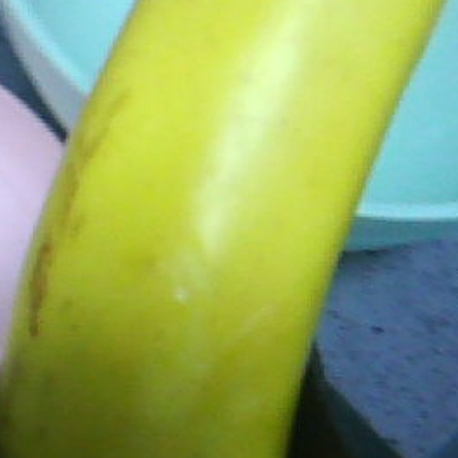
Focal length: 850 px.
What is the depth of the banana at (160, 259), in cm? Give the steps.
Actual size ~ 3.6 cm
Edges: (41, 225), (321, 306)
Size in the image = sqrt((321 - 41)**2 + (306 - 225)**2) = 291 px
Distance = focal length * actual size / size in the image = 850 * 3.6 / 291 = 10.5 cm
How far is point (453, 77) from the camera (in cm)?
26.2
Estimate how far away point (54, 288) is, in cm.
9.9
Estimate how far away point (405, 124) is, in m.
0.262
